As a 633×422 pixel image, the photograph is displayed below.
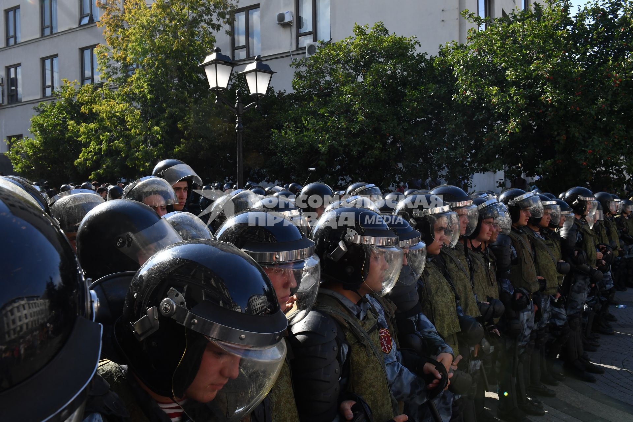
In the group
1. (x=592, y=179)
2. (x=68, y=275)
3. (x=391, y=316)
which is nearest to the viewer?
(x=68, y=275)

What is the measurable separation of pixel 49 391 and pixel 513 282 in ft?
18.7

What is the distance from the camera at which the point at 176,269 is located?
1622 millimetres

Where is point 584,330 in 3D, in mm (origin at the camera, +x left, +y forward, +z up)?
(-4007, 7664, -1790)

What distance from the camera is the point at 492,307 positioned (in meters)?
4.55

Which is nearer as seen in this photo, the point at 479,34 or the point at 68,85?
the point at 479,34

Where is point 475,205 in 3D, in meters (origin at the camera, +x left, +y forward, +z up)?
(-1.65, 5.32, 0.06)

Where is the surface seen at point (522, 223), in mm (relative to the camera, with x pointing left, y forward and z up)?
(-2565, 6391, -150)

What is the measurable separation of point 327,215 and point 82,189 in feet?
15.1

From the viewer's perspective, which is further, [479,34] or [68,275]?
[479,34]

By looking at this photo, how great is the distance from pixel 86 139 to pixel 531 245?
17.4 meters

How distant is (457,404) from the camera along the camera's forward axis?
13.1 feet

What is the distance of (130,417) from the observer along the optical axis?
1.56 meters

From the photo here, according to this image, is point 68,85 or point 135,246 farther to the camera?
point 68,85

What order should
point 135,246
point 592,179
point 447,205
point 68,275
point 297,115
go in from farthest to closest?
1. point 297,115
2. point 592,179
3. point 447,205
4. point 135,246
5. point 68,275

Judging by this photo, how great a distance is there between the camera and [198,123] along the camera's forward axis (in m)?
17.1

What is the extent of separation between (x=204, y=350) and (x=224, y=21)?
1976 centimetres

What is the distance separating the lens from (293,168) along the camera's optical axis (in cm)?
1720

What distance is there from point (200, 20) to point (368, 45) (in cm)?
630

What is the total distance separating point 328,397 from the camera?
224cm

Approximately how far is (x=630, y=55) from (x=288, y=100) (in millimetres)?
10295

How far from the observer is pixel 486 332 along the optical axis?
4727mm

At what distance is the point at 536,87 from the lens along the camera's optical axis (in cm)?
1185
